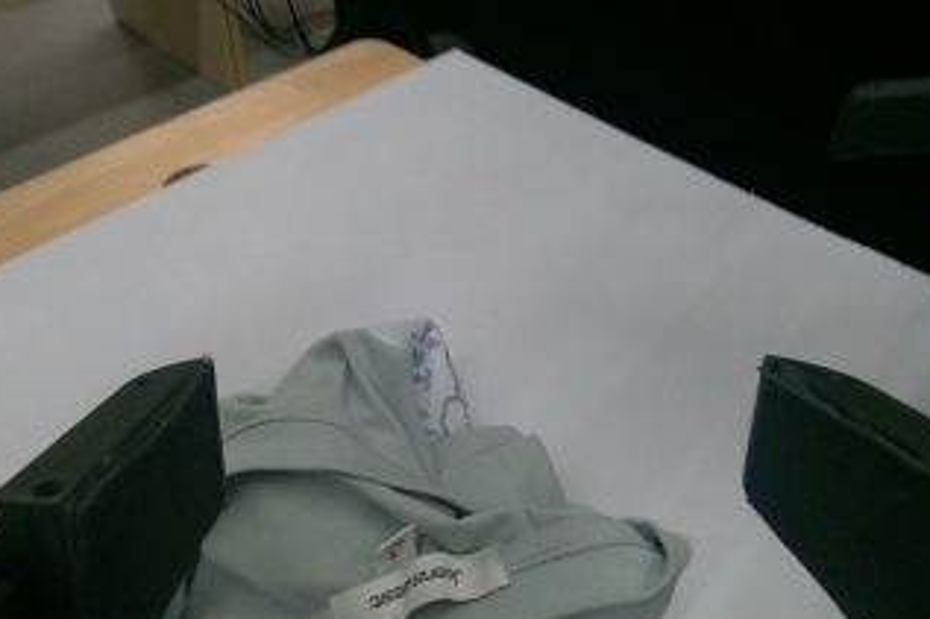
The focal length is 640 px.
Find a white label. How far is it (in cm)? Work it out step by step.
Position in the image: (420, 591)
Endpoints: (336, 616), (500, 560)
Span in pixels = sqrt((500 - 336)^2 + (616 - 560)^2) = 173 px
True span: about 5.0 cm
Distance = focal length * true span / span in pixels = 640 * 5.0 / 173 = 18.5 cm
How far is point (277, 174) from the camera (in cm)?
42.9
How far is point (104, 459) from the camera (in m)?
0.066
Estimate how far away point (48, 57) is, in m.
1.716
